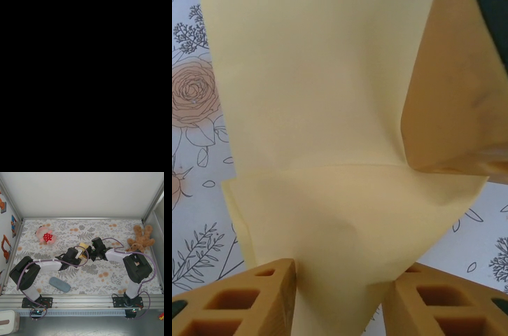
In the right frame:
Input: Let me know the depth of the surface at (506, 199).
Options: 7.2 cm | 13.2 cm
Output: 13.2 cm
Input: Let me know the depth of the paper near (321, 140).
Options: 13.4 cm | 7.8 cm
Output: 13.4 cm
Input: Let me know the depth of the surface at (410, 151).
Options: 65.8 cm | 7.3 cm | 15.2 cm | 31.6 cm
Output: 7.3 cm
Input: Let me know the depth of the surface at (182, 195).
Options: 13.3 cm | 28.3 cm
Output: 13.3 cm
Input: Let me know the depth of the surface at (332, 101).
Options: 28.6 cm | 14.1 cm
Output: 14.1 cm
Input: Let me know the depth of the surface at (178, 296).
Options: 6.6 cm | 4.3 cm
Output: 6.6 cm
